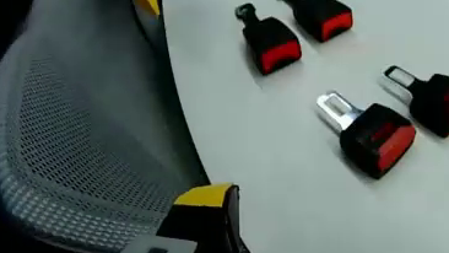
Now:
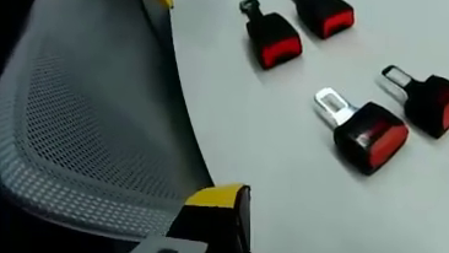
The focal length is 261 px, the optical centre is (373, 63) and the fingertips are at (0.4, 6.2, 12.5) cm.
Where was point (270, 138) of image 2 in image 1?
[273, 144]
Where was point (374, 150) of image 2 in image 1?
[382, 152]
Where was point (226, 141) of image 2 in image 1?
[227, 150]
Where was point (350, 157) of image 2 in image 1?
[357, 161]
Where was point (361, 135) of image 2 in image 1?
[368, 138]
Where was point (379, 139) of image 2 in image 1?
[387, 141]
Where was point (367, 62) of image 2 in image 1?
[367, 63]
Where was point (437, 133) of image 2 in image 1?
[444, 132]
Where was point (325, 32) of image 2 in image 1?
[324, 35]
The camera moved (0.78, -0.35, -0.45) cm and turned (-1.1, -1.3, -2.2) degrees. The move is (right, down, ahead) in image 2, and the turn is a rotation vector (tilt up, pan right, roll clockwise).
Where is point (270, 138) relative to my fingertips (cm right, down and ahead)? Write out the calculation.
Match in image 1: (273, 144)
Lens distortion: too large to triangulate
Estimated depth ~ 22.1 cm
Right of the camera ~ -9.5 cm
Down from the camera ~ 6.9 cm
Offset = (right, down, depth) - fingertips = (-9.5, 6.9, 22.1) - (0.4, 6.2, 12.5) = (-9.9, 0.7, 9.6) cm
Between the fingers? no
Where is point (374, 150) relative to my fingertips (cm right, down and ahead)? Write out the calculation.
Match in image 1: (382, 152)
Lens distortion: small
Without the rotation = (382, 152) rotated by (1.1, 1.3, 2.2) degrees = (385, 147)
Disparity in x = 385 - 374 = 11 px
Pixels from centre = 385 - 373 = 12 px
Depth = (focal length * move right - pixels from centre * move ahead) / disparity = (261 * 0.78 - 12 * (-0.45)) / 11 = (203.58 - (-5.4)) / 11 = 208.98 / 11 = 19.0 cm
Right of the camera ~ 0.1 cm
Down from the camera ~ 6.6 cm
Offset = (right, down, depth) - fingertips = (0.1, 6.6, 19.0) - (0.4, 6.2, 12.5) = (-0.3, 0.4, 6.5) cm
Between the fingers? no
